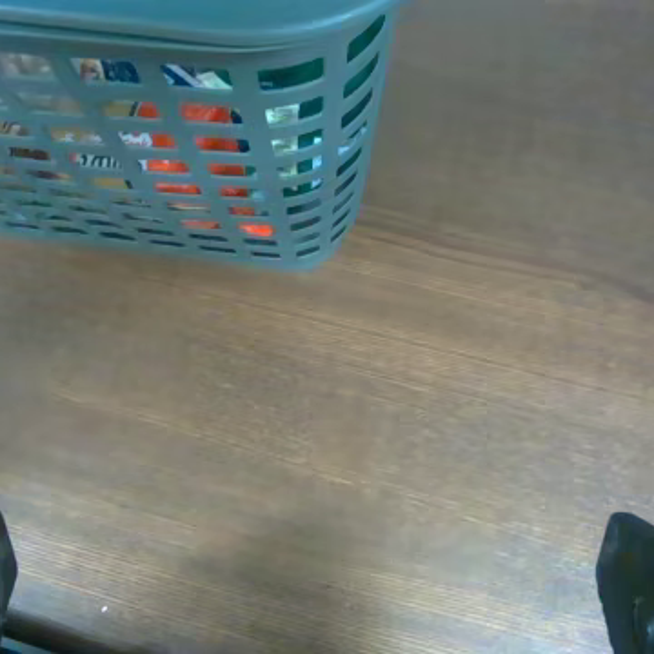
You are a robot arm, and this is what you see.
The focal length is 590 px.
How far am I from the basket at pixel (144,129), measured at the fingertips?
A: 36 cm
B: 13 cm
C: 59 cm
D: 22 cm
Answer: D
